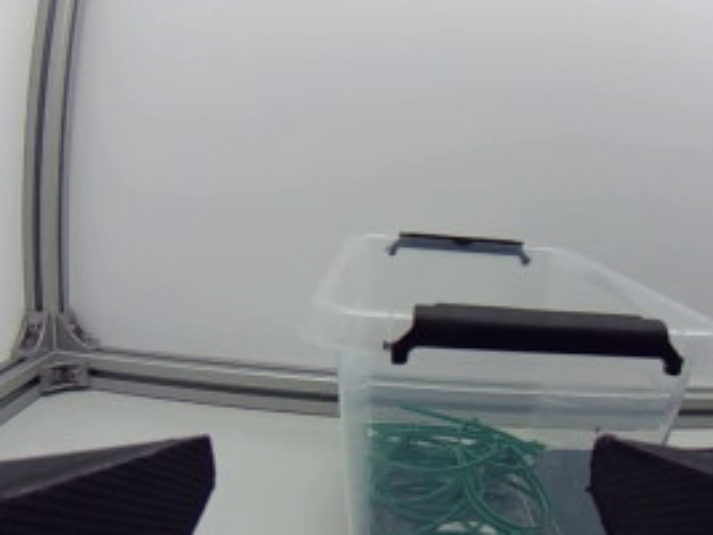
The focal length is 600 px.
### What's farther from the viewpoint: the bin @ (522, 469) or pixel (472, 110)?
pixel (472, 110)

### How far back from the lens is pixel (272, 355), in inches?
approximately 25.4in

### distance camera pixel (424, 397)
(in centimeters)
approximately 24.2cm

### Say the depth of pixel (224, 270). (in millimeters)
approximately 634mm

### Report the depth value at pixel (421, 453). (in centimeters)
approximately 25.3cm

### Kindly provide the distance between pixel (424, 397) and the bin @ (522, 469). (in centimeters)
approximately 6.0cm

